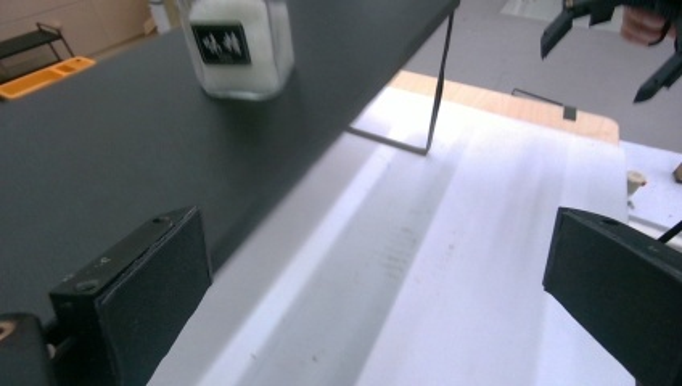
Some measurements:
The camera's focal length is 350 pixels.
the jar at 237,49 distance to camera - 19 cm
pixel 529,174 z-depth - 44 cm
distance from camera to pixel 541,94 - 185 cm
